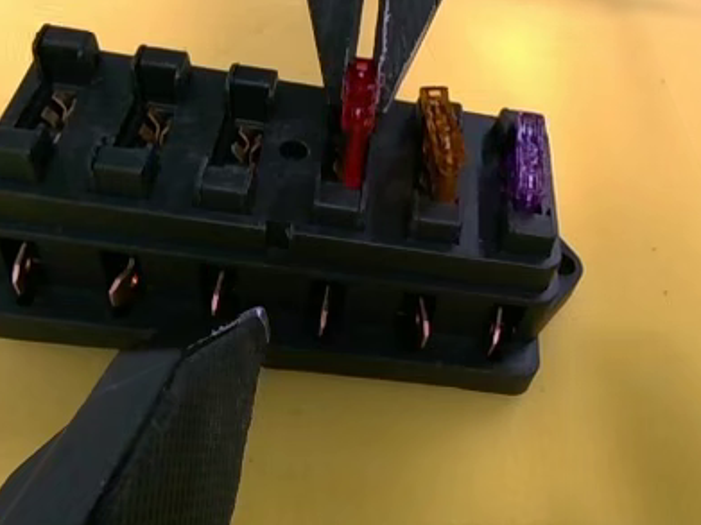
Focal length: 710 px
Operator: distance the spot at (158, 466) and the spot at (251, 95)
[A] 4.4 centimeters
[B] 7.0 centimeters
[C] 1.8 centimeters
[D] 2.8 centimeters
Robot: B
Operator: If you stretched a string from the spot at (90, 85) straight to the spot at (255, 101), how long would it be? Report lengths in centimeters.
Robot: 2.7 centimeters.
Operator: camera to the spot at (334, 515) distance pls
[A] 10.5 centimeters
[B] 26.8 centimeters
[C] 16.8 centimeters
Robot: A
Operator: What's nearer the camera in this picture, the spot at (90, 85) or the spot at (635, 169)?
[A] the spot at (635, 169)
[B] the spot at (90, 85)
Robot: B
